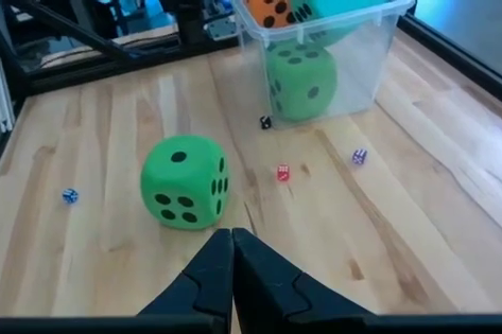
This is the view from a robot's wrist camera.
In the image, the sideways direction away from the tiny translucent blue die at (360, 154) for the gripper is left.
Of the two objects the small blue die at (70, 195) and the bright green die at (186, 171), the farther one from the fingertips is the small blue die.
